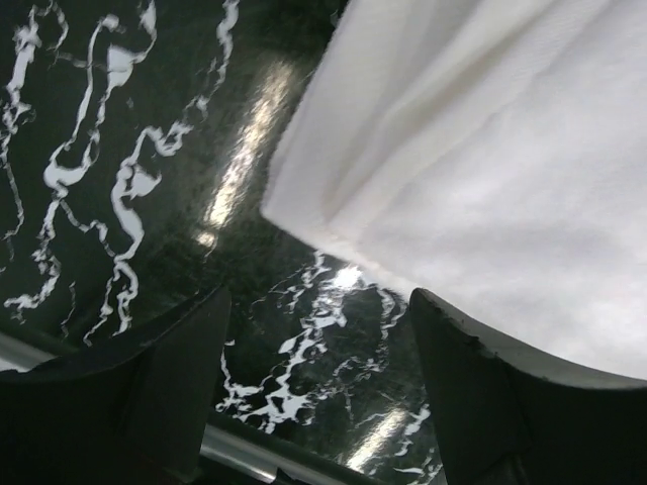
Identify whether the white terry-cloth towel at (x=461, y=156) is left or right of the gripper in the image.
right
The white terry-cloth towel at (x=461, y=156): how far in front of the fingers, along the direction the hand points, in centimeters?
8.2
